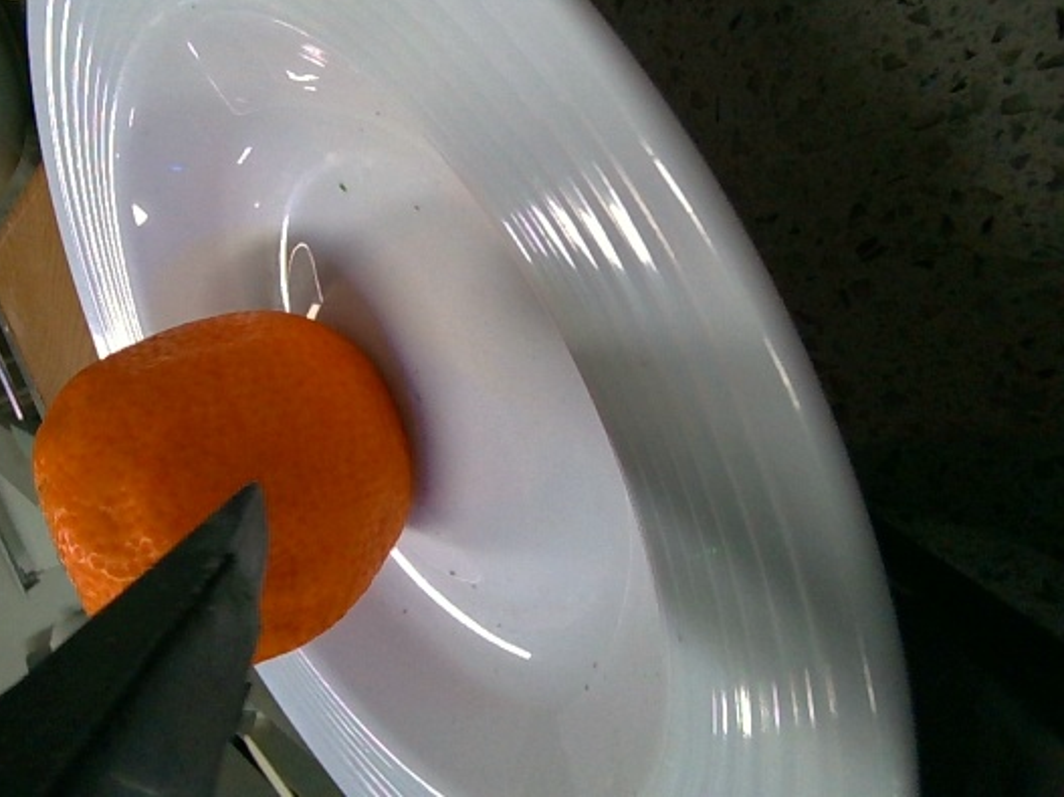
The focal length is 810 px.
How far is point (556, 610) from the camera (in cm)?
14.8
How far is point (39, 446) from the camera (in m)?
0.146
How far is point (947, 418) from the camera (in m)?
0.085
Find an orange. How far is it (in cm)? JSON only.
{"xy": [217, 404], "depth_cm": 14.3}
